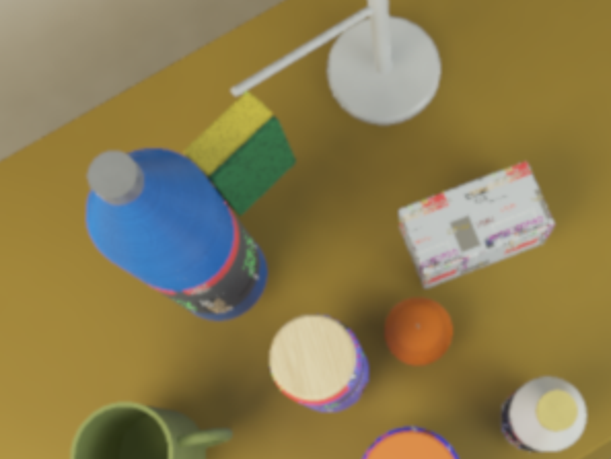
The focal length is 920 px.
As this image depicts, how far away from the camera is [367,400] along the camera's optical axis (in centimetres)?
82.7

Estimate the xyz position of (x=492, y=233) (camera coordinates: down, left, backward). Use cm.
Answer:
(0.3, -16.1, -77.9)

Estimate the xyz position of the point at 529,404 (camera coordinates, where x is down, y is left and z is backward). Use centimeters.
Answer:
(13.4, -17.1, -68.6)

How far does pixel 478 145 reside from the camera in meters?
0.872

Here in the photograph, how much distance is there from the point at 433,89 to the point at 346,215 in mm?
146

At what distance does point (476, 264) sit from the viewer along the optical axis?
32.30 inches

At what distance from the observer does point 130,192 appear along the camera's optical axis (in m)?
0.572

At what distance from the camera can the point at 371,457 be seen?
68.0cm

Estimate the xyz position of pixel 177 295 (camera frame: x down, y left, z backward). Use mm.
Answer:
(52, 99, -729)

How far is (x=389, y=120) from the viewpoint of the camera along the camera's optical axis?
0.877 meters

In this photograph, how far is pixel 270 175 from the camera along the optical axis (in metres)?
0.782

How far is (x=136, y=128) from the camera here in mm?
917

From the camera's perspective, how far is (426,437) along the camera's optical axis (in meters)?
0.679
